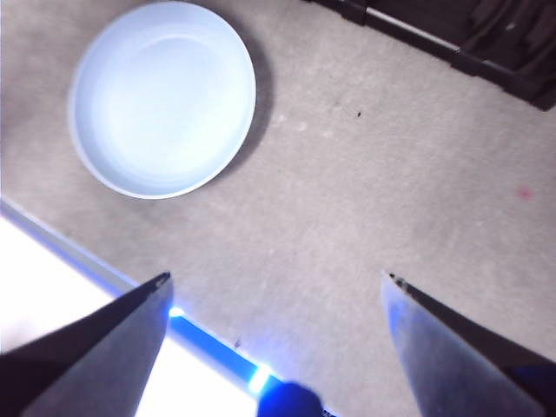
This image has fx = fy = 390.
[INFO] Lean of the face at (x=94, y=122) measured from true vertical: 45 deg
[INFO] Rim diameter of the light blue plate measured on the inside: 18.3 centimetres
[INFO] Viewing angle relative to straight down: 13 deg
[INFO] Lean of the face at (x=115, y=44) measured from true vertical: 38 deg
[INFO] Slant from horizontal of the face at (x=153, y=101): 2 deg
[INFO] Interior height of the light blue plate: 2.7 centimetres
